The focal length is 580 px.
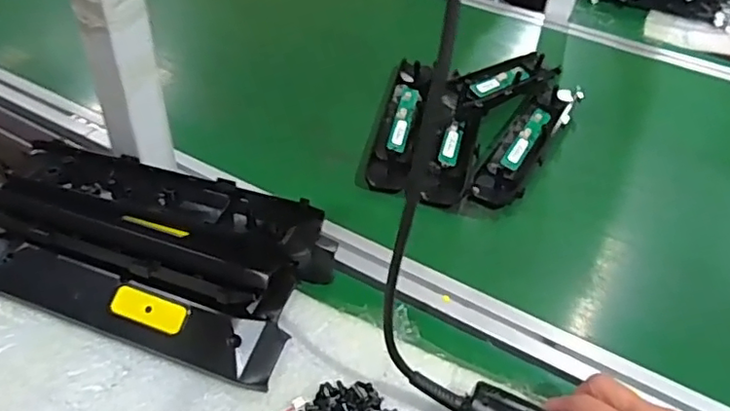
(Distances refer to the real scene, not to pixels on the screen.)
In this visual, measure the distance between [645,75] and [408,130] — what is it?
42.9 cm

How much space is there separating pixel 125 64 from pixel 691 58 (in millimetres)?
855

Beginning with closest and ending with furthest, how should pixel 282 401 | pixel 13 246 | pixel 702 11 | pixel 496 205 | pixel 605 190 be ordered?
pixel 282 401, pixel 13 246, pixel 496 205, pixel 605 190, pixel 702 11

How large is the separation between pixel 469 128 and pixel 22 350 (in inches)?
20.10

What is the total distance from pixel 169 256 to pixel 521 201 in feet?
1.194

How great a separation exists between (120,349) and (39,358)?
0.194ft

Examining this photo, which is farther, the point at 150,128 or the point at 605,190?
the point at 605,190

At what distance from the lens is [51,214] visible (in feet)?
1.582

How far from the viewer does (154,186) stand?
50.4 centimetres

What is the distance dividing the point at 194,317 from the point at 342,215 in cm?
20.9

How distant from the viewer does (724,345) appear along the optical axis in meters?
1.098

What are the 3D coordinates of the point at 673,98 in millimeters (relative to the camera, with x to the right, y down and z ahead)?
(469, -162, 875)

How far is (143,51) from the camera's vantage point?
473 mm

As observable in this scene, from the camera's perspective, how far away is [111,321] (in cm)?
46.1

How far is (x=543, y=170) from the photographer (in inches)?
25.94

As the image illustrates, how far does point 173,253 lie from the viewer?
0.457m

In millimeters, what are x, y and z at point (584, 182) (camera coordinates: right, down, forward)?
(255, -27, 669)

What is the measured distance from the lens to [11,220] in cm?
48.8

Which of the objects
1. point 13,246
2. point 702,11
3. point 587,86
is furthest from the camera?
point 702,11

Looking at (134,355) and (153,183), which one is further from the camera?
(153,183)

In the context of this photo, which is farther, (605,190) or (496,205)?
(605,190)

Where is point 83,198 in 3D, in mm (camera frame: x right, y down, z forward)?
(-237, -6, 489)

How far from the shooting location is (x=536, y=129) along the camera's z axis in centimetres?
70.7
